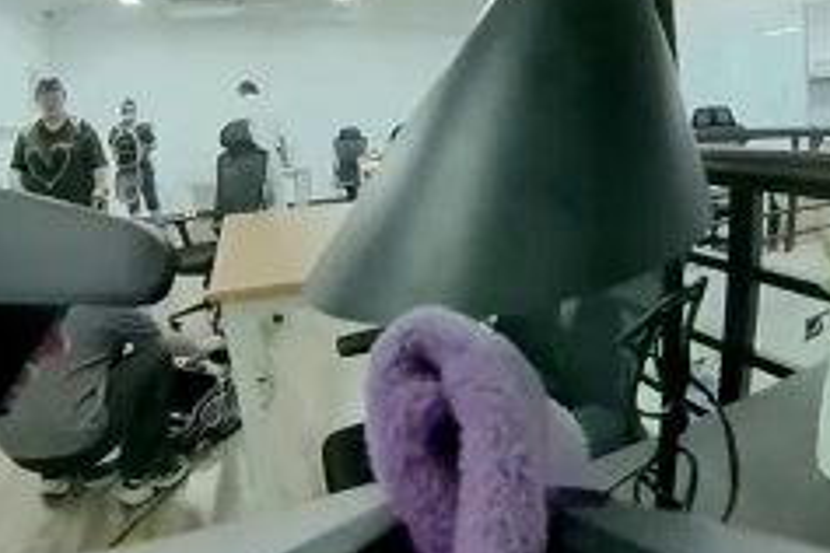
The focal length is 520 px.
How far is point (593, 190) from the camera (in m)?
0.144
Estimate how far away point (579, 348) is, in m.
0.982
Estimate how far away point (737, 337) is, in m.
0.992
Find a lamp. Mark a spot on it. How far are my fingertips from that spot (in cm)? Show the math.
Where the fingertips would meet: at (441, 464), depth: about 10.7 cm
Lamp: at (544, 176), depth: about 14.6 cm
Ahead = object depth - fingertip depth = 14.6 - 10.7 = 3.9 cm
Right of the fingertips: about 2.7 cm
Down from the fingertips: about -6.4 cm
Straight-line distance = sqrt(ahead^2 + right^2 + down^2) = sqrt(3.9^2 + 2.7^2 + (-6.4)^2) = 8.0 cm
